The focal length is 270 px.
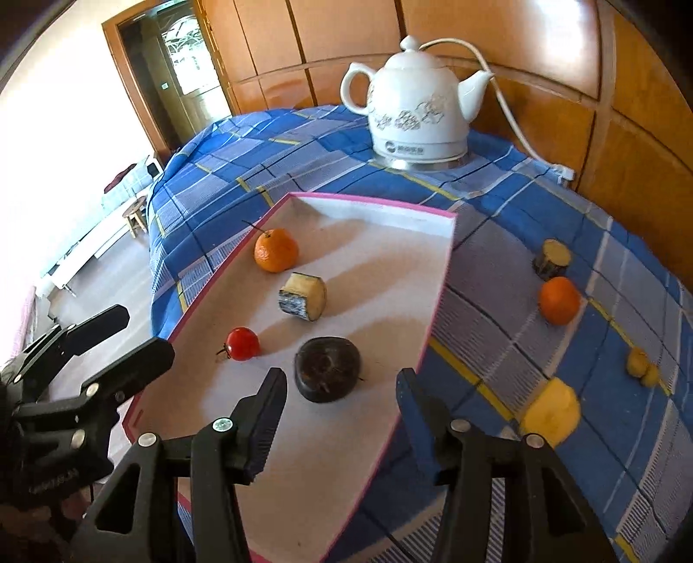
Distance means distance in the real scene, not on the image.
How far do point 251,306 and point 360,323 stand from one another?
9.9cm

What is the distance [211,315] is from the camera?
0.23m

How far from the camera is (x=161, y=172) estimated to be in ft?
4.99

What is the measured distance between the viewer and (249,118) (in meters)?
0.68

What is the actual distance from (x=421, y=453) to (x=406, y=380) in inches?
1.48

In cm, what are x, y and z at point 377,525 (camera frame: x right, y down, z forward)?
(2.2, 13.4, 11.8)

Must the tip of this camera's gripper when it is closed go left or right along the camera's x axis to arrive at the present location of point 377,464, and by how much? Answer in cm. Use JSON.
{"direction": "right", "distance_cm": 1.8}

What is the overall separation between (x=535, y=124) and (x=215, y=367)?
54.6cm

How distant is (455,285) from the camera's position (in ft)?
0.68

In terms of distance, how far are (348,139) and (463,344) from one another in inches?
16.08

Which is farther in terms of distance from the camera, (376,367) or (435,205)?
(435,205)

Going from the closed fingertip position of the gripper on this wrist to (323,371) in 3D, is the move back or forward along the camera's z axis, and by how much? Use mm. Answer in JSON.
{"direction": "forward", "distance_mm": 28}

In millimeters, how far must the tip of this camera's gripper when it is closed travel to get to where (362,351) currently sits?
60

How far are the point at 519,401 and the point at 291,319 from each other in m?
0.19

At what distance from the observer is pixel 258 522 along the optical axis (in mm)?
125

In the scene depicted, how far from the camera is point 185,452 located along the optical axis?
0.06 m

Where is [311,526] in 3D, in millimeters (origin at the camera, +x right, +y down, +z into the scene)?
(-18, 139, 121)

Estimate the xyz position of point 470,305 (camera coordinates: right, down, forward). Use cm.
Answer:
(10.3, 0.2, 19.4)

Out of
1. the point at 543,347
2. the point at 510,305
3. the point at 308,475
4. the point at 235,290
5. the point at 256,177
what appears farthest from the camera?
the point at 256,177

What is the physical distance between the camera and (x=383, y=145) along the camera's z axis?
0.33 metres

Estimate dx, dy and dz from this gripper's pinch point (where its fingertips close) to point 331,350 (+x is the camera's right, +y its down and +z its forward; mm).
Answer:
(-7, -7, 36)

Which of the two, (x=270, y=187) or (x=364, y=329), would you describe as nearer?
(x=364, y=329)

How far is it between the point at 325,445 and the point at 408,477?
5.7 cm

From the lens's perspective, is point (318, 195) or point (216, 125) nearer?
point (318, 195)

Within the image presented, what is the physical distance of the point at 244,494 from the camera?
138 millimetres

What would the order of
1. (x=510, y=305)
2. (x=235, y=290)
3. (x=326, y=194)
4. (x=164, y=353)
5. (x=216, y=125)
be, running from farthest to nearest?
(x=216, y=125) → (x=326, y=194) → (x=235, y=290) → (x=510, y=305) → (x=164, y=353)

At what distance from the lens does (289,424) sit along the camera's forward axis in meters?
0.17
